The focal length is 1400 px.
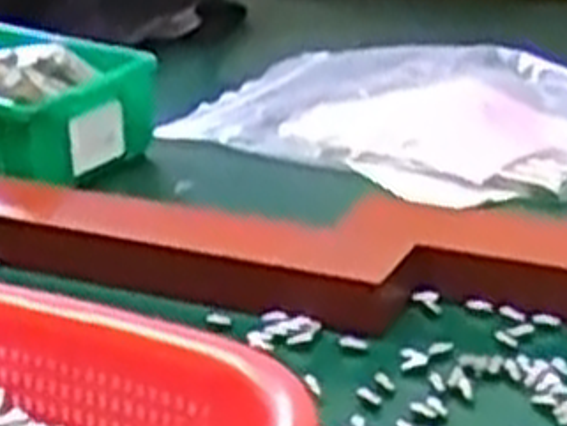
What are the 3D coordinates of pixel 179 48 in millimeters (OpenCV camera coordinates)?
(-71, -113, 960)

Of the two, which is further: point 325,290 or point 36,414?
point 325,290

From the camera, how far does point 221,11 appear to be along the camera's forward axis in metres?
0.963

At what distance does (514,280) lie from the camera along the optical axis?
577 millimetres

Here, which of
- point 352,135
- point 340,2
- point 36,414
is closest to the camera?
point 36,414

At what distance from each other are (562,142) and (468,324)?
0.198 m

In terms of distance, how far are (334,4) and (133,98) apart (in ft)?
1.274

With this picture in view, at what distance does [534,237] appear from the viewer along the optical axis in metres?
0.593

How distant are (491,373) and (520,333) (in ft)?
0.109

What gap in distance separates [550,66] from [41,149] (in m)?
0.285

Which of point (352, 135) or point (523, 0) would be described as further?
point (523, 0)

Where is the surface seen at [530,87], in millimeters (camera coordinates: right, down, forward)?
(132, -67, 772)

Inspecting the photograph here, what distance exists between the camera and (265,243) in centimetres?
61.4

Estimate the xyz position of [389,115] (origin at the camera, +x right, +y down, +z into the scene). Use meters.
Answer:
(0.056, -0.052, 0.762)

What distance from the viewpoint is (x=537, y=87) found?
769mm

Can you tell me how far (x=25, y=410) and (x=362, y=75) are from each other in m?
0.423

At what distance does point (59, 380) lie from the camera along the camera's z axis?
43.4 centimetres

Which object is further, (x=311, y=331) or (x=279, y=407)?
(x=311, y=331)

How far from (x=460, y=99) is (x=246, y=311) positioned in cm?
25.0

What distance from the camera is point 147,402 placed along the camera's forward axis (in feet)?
1.388

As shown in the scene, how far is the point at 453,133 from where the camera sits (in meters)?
0.746

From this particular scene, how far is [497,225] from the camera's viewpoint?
0.601m

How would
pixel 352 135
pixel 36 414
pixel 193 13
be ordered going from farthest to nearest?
pixel 193 13 > pixel 352 135 > pixel 36 414
